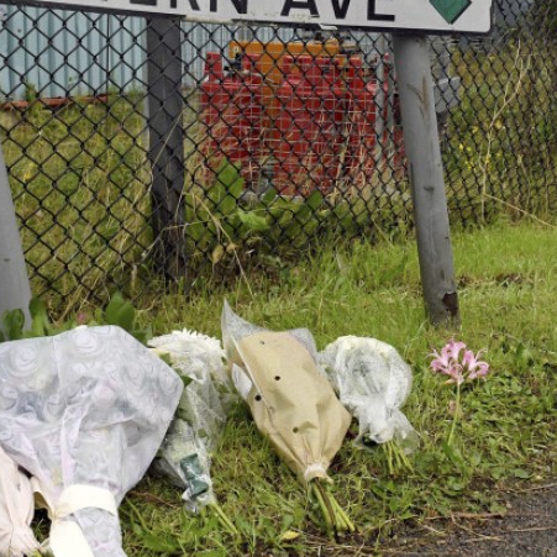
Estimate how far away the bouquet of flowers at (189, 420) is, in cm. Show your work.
Endpoints: (186, 329), (198, 510)
Actual size ≈ 38.8 cm
Size in the image = sqrt((198 - 186)^2 + (510 - 329)^2) = 181 px
Focal length ≈ 1130 px
Depth = focal length * actual size / size in the image = 1130 * 38.8 / 181 = 242.2 cm
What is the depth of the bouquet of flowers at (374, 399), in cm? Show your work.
Endpoints: (350, 335), (412, 449)
Actual size ≈ 29.5 cm
Size in the image = sqrt((412 - 350)^2 + (449 - 335)^2) = 130 px
Depth = focal length * actual size / size in the image = 1130 * 29.5 / 130 = 256.4 cm
